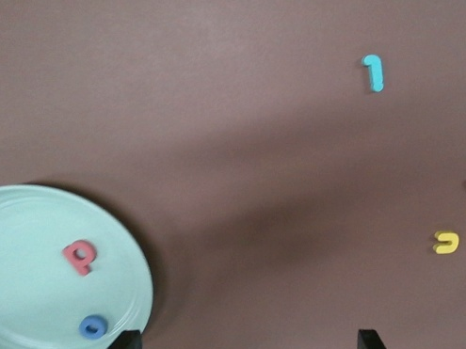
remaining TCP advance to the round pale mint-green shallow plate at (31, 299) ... 0.184 m
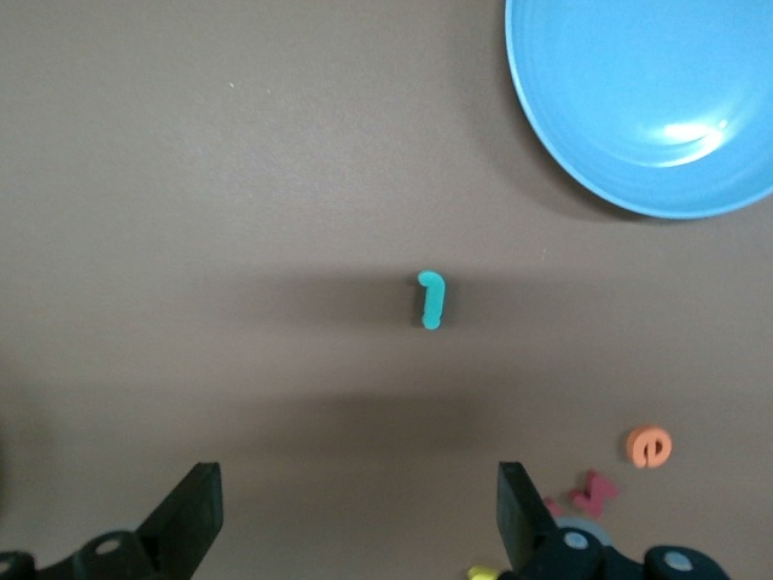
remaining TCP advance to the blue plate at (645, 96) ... 0.113 m
